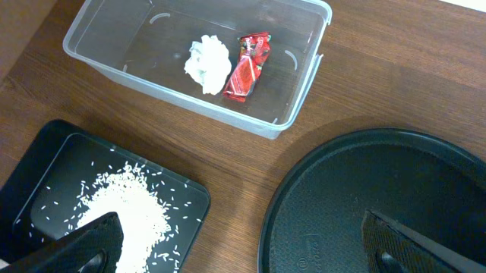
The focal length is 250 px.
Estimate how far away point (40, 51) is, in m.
0.44
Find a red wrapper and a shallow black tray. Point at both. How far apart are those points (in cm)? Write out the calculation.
Red wrapper: at (255, 50), depth ≈ 38.0 cm
Shallow black tray: at (393, 171), depth ≈ 35.2 cm
Difference in the image plane ≈ 27.0 cm
Depth difference = 38.0 - 35.2 = 2.8 cm
Distance = sqrt(difference in the image plane^2 + depth difference^2) = sqrt(27.0^2 + 2.8^2) = 27.1 cm
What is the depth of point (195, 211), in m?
0.35
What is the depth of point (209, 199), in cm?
35.2
